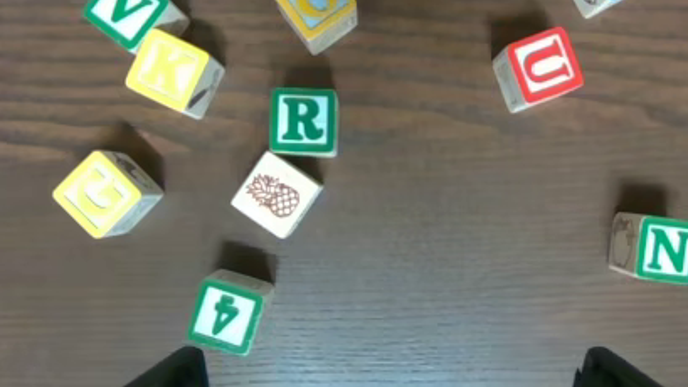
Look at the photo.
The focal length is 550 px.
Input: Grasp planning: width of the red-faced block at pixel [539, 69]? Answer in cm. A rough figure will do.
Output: approximately 4 centimetres
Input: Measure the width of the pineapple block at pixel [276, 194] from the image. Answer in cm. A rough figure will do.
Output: approximately 3 centimetres
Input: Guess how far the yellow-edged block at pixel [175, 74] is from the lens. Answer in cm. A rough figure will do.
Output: approximately 25 centimetres
